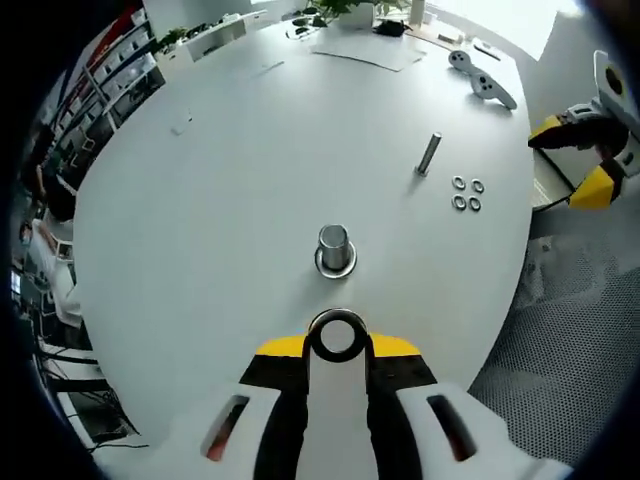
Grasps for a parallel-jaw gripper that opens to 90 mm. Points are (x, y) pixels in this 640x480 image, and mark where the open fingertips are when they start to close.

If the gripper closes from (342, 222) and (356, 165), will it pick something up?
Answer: No

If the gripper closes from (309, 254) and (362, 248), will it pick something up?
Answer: Yes

